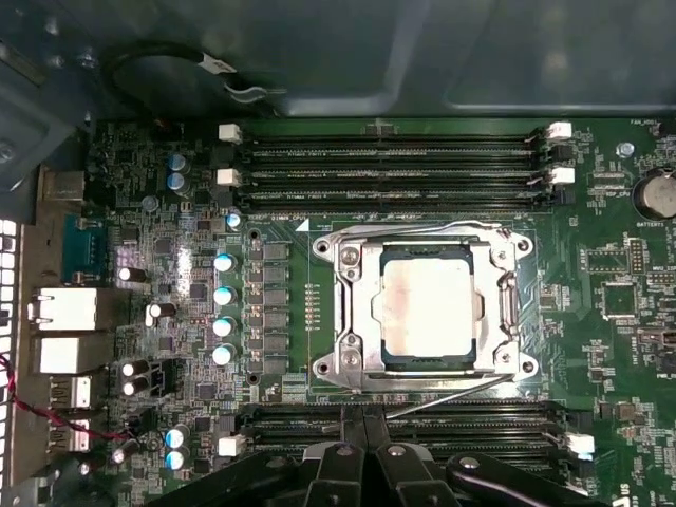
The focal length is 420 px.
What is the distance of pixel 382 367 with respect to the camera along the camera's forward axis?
18.8cm

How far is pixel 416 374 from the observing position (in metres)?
0.19

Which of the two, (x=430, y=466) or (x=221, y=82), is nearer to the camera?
(x=430, y=466)

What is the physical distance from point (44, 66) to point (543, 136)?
0.20 metres

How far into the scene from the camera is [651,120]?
205 mm

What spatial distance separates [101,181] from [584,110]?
0.23 metres

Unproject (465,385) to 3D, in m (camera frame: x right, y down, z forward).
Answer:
(0.059, 0.058, 0.193)

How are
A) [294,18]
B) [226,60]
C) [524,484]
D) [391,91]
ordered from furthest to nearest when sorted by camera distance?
[391,91] > [226,60] > [294,18] > [524,484]

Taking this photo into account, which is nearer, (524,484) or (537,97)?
(524,484)

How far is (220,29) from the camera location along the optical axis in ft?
0.47

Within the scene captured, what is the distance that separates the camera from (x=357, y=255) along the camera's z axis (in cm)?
19.2

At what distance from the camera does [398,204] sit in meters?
0.20

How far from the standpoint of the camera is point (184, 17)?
13.6cm

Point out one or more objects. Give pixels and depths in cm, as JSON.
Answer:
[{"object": "green motherboard", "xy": [592, 275], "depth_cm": 19.8}, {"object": "cpu", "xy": [428, 308], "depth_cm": 18.9}]

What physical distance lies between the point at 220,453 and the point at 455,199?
154 mm

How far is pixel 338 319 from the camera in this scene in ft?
0.63

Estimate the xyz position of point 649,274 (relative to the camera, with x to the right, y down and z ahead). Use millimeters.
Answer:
(150, 7, 199)

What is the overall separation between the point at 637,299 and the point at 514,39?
0.447ft
